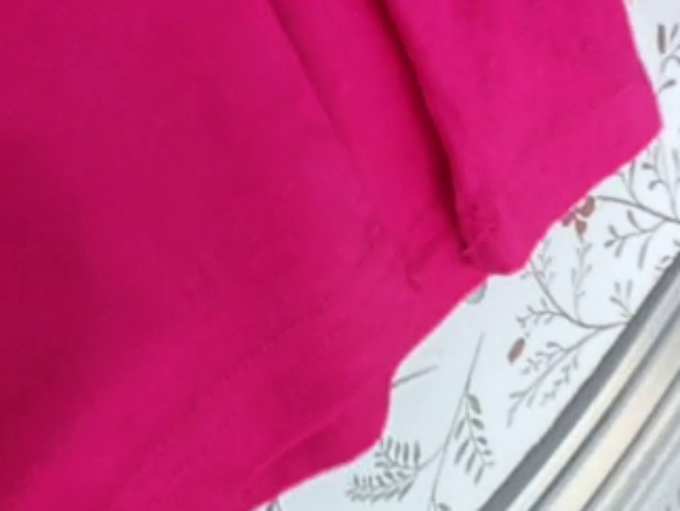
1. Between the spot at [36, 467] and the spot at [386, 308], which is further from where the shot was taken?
spot at [386, 308]
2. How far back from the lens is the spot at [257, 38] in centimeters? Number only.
13.6
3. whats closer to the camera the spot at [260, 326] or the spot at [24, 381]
spot at [24, 381]
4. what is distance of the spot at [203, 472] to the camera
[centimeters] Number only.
14.6
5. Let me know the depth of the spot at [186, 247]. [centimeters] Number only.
13.6
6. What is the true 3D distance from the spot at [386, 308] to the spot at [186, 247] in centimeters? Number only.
5.0
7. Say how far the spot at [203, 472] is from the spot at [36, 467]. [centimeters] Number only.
3.7
